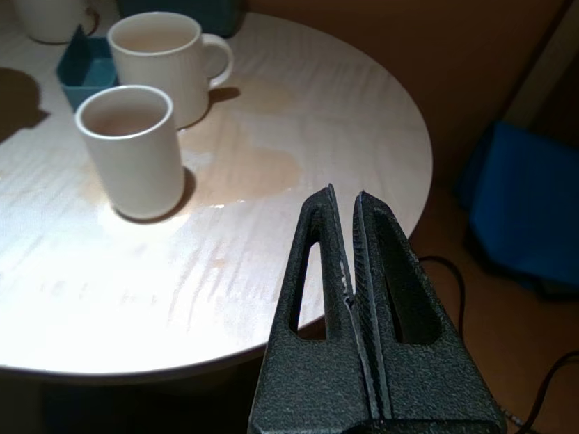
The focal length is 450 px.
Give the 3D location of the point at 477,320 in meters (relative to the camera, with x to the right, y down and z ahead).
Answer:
(0.293, 0.162, 0.680)

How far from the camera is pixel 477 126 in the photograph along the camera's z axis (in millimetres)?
851

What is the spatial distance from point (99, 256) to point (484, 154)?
2.059 feet

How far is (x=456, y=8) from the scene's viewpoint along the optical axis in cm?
68.9

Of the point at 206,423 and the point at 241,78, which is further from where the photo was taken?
the point at 206,423

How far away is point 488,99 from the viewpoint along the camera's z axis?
0.803 m

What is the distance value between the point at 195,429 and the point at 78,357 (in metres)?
0.543

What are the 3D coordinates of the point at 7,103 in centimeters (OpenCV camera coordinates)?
(-32.7, -13.2, 54.1)

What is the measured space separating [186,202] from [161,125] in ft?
0.326

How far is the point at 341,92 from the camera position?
572mm

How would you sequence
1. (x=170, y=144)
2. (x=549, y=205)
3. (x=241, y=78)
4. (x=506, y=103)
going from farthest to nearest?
(x=506, y=103) > (x=549, y=205) > (x=241, y=78) > (x=170, y=144)

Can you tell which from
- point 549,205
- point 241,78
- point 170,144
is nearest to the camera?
point 170,144

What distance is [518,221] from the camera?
0.704m

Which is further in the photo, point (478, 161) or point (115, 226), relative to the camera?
point (478, 161)

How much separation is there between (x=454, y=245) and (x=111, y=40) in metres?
0.610

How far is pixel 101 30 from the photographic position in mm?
665

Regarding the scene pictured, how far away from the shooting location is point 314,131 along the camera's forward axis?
0.514 metres

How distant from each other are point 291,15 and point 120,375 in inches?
24.12

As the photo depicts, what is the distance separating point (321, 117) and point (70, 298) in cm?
32.8

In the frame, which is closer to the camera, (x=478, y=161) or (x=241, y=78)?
(x=241, y=78)

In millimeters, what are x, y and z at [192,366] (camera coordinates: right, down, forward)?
(-69, 107, 325)

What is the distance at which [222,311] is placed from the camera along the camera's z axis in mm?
355

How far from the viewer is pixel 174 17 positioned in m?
0.495
